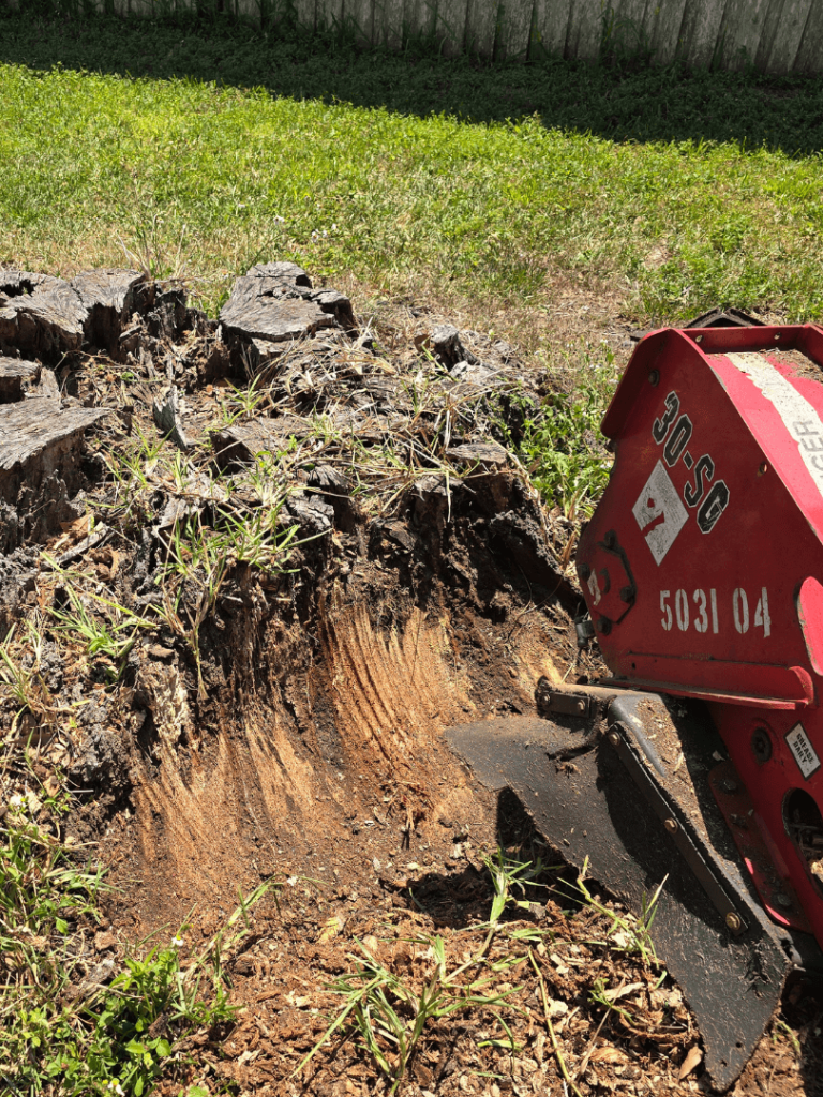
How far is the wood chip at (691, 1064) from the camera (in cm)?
201.2
